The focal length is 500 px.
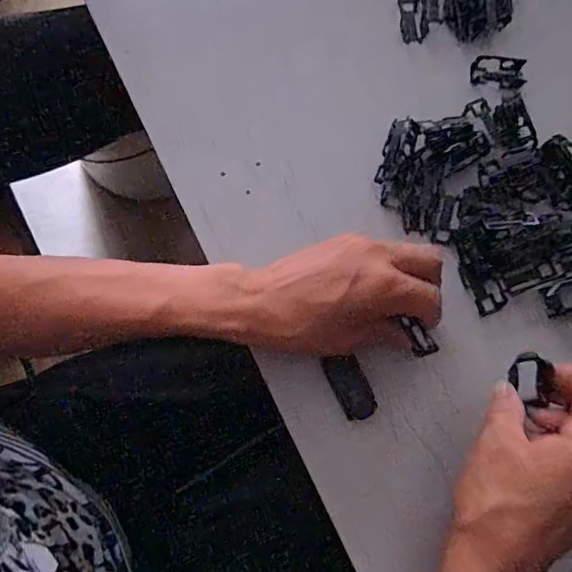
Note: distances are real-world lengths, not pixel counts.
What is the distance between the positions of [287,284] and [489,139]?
199 mm

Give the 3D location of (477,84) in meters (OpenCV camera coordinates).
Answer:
(0.149, -0.157, 0.389)

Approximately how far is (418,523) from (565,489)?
104mm

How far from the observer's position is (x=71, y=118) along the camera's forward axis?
22.29 inches

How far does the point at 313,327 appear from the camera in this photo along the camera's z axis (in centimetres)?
28.3

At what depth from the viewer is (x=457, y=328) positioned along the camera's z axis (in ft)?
1.120

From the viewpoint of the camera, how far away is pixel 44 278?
302 mm

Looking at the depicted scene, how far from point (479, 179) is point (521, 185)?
0.099 feet

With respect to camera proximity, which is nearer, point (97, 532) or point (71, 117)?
point (97, 532)

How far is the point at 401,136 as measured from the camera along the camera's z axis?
0.356m

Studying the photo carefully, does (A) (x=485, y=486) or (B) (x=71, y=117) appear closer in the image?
(A) (x=485, y=486)

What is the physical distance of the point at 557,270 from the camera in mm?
351

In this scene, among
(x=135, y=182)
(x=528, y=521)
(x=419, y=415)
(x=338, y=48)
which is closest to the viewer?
(x=528, y=521)

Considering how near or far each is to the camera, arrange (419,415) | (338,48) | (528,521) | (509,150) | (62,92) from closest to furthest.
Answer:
(528,521) < (419,415) < (509,150) < (338,48) < (62,92)

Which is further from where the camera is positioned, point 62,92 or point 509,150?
point 62,92

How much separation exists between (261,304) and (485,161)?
0.201 metres

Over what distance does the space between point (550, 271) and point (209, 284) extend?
0.782 ft

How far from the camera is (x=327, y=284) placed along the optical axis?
27.6 centimetres

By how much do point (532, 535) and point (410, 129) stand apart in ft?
0.867

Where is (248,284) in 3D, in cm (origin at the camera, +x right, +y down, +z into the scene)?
(-2.2, -0.1, 29.3)

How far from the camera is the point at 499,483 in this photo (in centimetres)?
25.2

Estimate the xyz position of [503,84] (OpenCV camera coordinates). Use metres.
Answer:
(0.169, -0.156, 0.386)

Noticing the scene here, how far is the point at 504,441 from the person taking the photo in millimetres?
266
